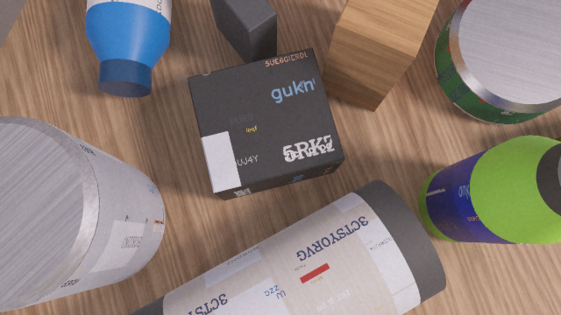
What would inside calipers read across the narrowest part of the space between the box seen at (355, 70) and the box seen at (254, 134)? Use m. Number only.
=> 0.005
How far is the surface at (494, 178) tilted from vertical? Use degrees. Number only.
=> 23
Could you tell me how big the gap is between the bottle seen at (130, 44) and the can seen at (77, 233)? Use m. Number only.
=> 0.039
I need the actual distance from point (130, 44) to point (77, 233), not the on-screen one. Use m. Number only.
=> 0.127
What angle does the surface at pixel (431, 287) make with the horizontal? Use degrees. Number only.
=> 50
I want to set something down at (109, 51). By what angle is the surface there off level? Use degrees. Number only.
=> 33
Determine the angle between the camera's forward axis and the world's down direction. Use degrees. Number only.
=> 11
